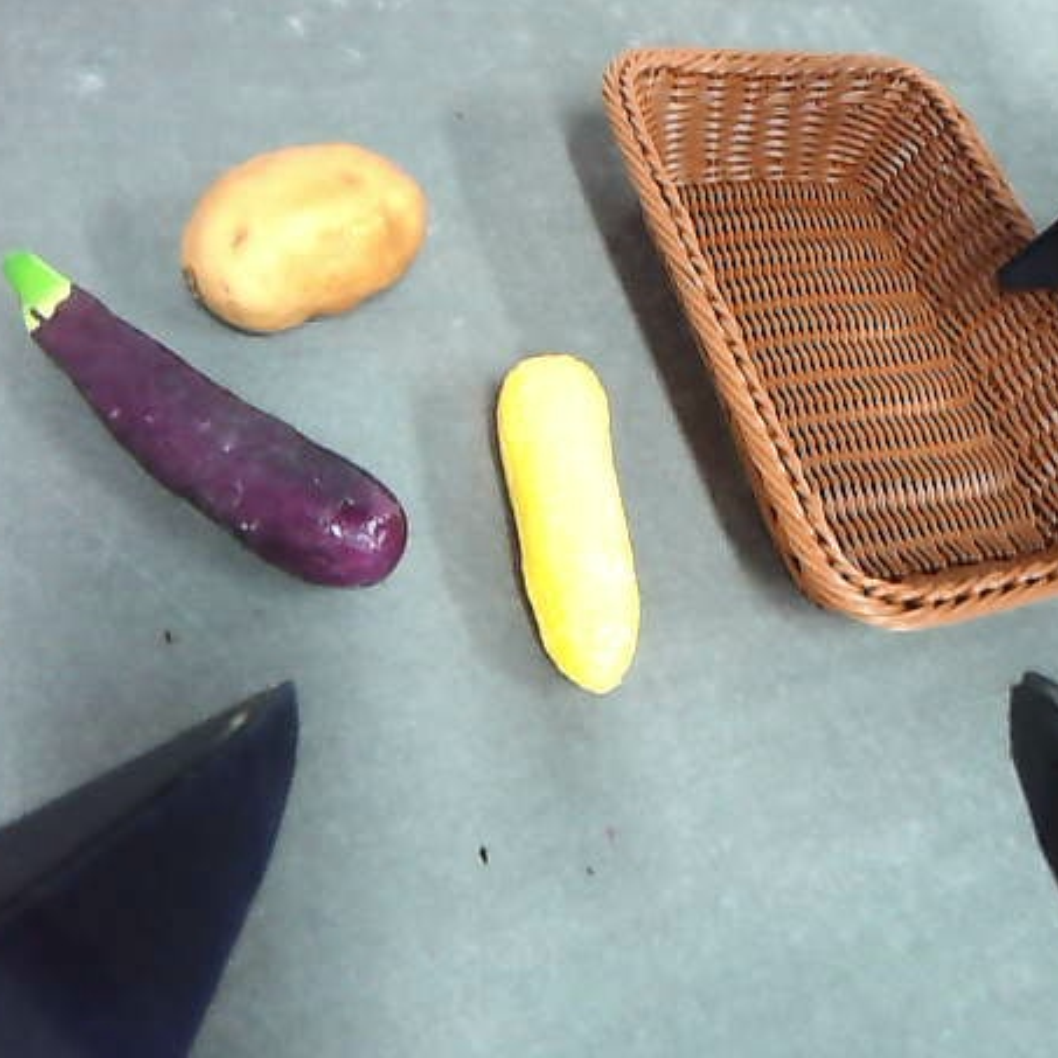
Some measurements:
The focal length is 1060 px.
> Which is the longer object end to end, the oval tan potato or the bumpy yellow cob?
The bumpy yellow cob.
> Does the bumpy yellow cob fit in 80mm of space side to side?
Yes.
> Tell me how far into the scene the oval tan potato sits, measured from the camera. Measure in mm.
387mm.
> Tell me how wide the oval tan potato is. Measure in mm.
62mm.
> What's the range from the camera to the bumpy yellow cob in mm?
374mm.
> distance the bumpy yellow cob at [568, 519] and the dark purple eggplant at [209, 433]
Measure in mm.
122mm.
